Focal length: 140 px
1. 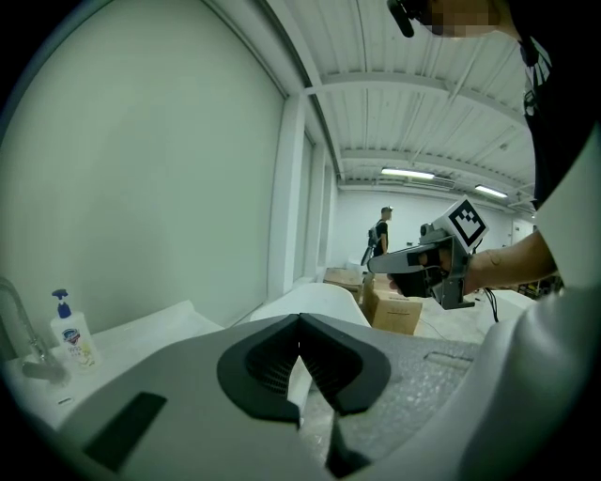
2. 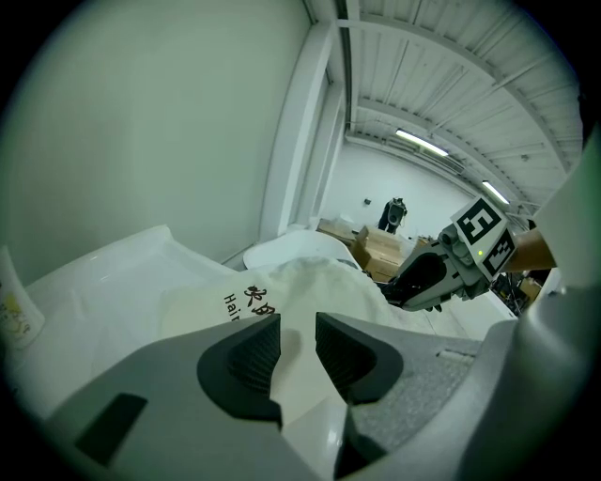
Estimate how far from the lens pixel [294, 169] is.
about 1.03 m
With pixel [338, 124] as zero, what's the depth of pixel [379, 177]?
about 1.23 m
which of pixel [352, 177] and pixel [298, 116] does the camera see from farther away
pixel [352, 177]
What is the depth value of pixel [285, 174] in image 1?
about 1.19 m
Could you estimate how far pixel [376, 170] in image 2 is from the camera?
about 3.43 m
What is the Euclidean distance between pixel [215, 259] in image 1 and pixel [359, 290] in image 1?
about 1.56 m
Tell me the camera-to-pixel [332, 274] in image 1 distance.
about 2.02 m
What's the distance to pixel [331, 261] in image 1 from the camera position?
about 4.29 m
